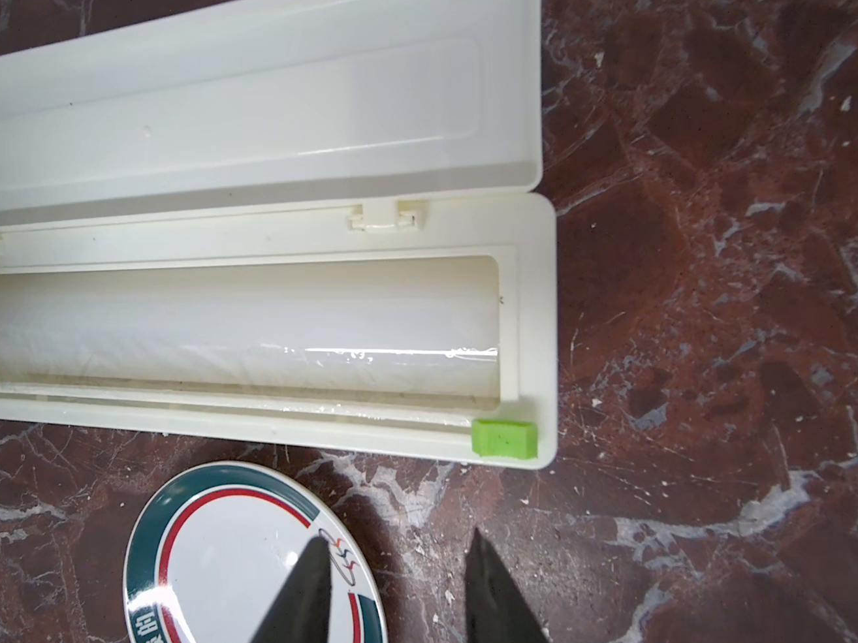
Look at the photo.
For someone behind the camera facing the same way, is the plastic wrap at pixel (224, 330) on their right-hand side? no
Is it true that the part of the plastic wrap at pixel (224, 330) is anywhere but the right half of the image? yes
